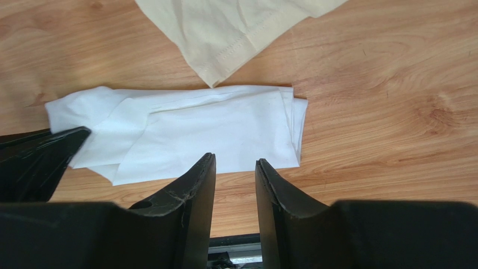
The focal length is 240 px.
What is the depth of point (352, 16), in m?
0.175
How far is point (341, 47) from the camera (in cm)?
18.5
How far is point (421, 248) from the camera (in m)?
0.030
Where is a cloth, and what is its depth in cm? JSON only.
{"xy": [157, 128], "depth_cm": 22.8}
